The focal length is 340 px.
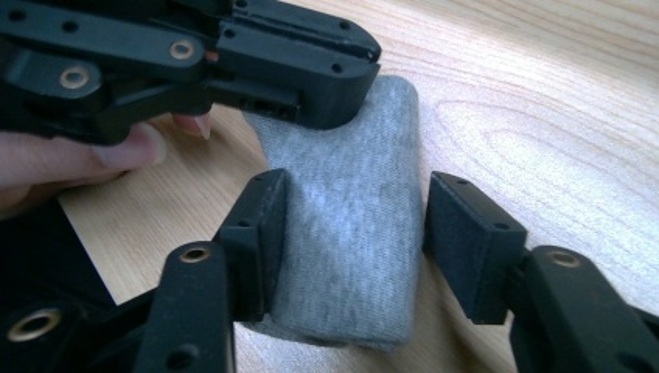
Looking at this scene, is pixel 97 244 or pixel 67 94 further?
pixel 97 244

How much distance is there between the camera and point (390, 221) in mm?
79

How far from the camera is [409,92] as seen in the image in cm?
9.9

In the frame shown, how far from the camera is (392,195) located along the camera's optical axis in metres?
0.083

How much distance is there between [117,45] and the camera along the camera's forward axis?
73 millimetres

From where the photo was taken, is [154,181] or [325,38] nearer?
[325,38]

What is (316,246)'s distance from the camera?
3.05 inches

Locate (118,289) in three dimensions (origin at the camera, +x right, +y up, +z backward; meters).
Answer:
(-0.085, -0.042, -0.136)

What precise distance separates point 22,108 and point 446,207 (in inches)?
3.83

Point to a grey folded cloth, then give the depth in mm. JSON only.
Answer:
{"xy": [348, 233], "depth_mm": 78}

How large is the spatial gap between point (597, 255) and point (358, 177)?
0.071 m

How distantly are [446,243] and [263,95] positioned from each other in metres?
0.058

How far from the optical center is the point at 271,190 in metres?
0.077

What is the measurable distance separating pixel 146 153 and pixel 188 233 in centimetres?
4.4

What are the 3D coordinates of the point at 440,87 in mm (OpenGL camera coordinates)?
(42, 37, -127)

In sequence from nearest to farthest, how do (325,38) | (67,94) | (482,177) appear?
(67,94)
(325,38)
(482,177)

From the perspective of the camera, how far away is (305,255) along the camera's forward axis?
77mm

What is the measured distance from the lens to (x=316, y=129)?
0.091 meters
